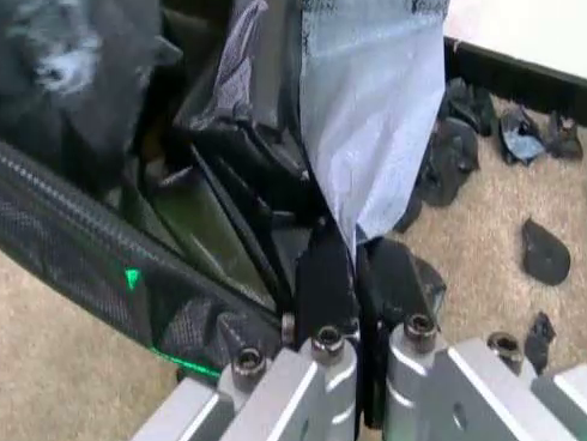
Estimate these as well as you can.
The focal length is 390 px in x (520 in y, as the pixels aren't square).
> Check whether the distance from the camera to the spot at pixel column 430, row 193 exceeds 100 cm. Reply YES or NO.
NO
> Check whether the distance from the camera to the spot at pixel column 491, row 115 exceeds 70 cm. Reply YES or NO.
NO
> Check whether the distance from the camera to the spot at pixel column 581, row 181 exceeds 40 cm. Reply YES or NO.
YES
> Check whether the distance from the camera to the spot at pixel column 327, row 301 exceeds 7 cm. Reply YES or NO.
YES
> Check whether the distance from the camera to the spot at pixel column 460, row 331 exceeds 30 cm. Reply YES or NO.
YES
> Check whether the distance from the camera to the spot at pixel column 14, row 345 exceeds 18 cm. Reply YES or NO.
YES
